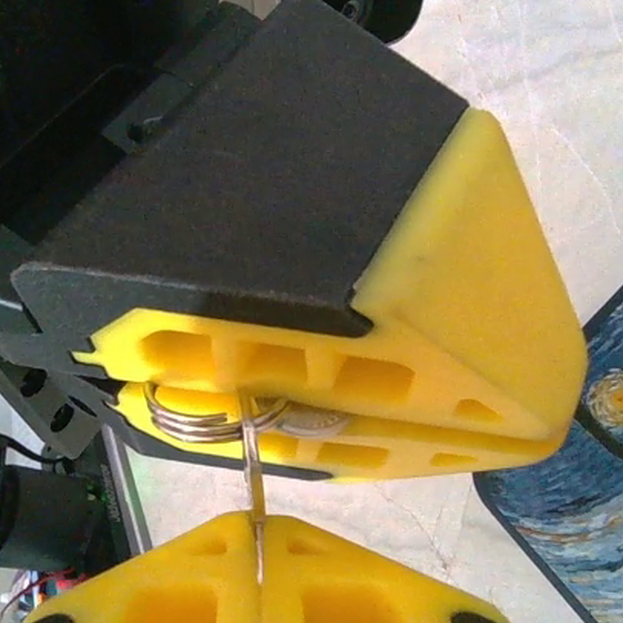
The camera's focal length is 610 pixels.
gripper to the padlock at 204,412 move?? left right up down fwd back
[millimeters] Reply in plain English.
8 mm to the left, 25 mm up and 1 mm forward to reach the padlock at 204,412.
